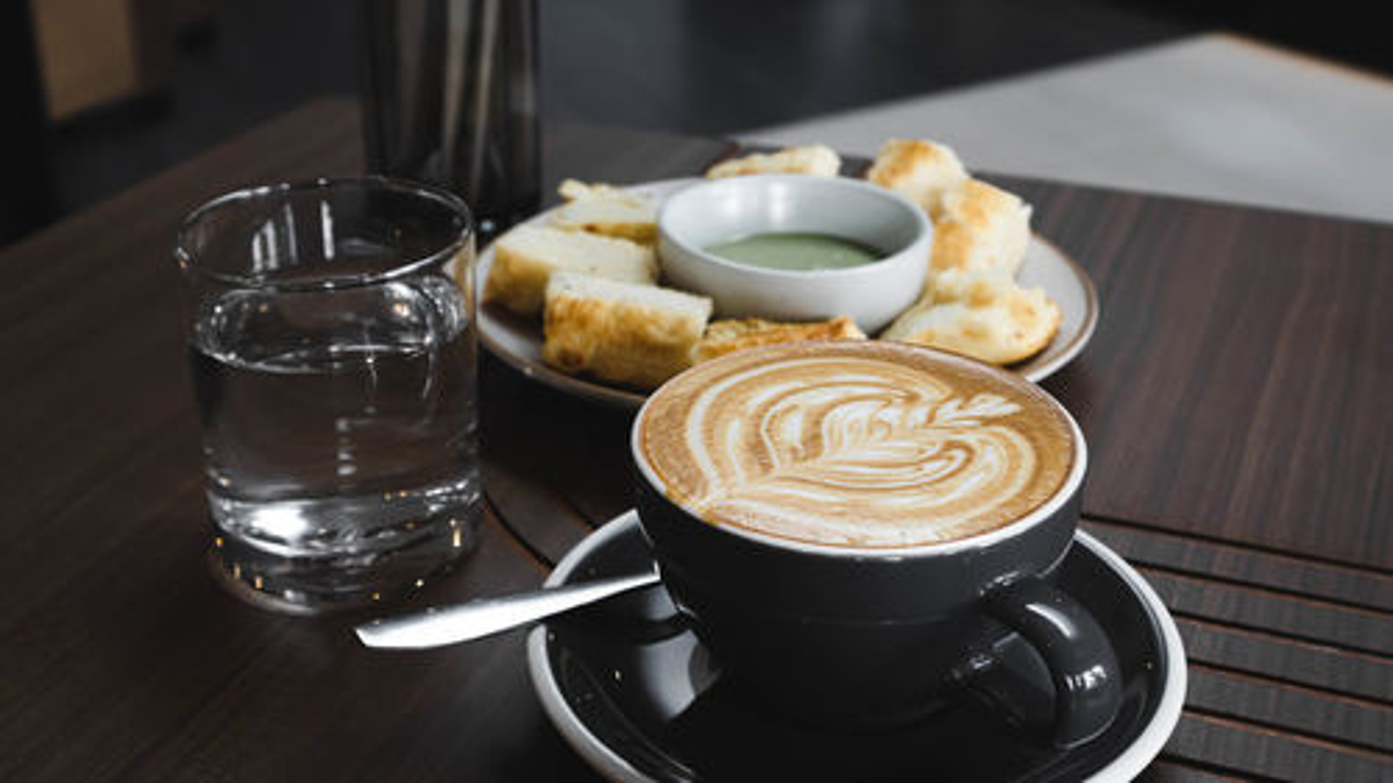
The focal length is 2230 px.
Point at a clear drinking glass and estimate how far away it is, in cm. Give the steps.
Location: (332, 385)
Endpoints: (327, 185), (344, 603)
Size in the image = sqrt((344 - 327)**2 + (603 - 185)**2) = 418 px
True size ~ 11.0 cm
Distance = focal length * true size / size in the image = 2230 * 11.0 / 418 = 58.7 cm
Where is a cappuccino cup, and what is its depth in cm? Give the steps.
Location: (870, 530)
Endpoints: (636, 430), (1115, 659)
Size in the image = sqrt((1115 - 636)**2 + (659 - 430)**2) = 531 px
True size ~ 12.2 cm
Distance = focal length * true size / size in the image = 2230 * 12.2 / 531 = 51.2 cm
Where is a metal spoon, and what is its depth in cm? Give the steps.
Location: (491, 614)
Endpoints: (360, 639), (656, 580)
Size in the image = sqrt((656 - 360)**2 + (639 - 580)**2) = 302 px
True size ~ 7.1 cm
Distance = focal length * true size / size in the image = 2230 * 7.1 / 302 = 52.4 cm
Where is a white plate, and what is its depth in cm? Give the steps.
Location: (1034, 274)
Endpoints: (483, 335), (1096, 302)
Size in the image = sqrt((1096 - 483)**2 + (335 - 302)**2) = 614 px
True size ~ 20.0 cm
Distance = focal length * true size / size in the image = 2230 * 20.0 / 614 = 72.6 cm
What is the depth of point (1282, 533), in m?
0.627
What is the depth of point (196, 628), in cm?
57.8
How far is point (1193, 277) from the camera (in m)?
0.814
